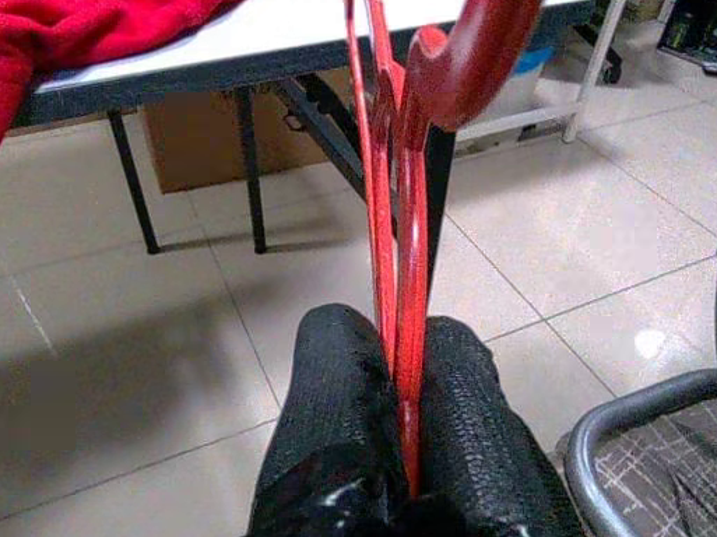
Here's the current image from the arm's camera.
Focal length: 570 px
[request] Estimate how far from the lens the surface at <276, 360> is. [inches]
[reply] 40 in.
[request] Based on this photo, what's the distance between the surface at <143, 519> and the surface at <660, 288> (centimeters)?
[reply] 107 cm.
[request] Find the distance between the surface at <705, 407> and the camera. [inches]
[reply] 19 in.
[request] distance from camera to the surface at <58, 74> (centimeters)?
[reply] 28 cm.
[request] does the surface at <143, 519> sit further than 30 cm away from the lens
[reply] Yes.
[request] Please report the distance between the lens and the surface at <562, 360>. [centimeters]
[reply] 105 cm.
